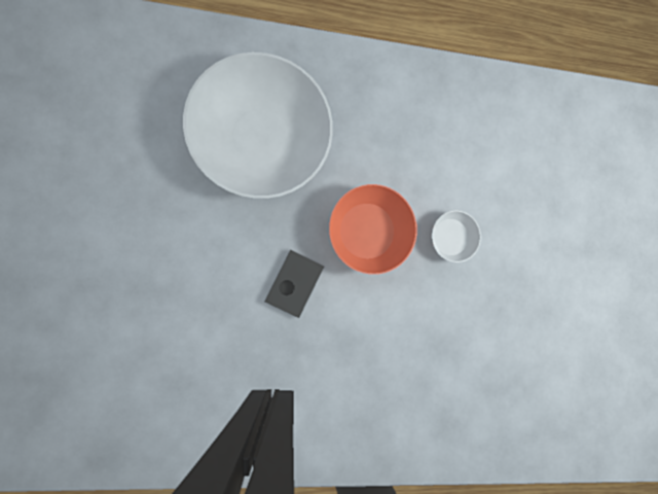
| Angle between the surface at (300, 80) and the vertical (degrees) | 29 deg |
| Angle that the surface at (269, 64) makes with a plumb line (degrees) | 28 deg |
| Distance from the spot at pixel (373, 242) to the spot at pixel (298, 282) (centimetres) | 11.0 centimetres |
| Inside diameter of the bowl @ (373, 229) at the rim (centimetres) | 10.6 centimetres |
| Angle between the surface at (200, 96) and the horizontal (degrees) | 60 deg |
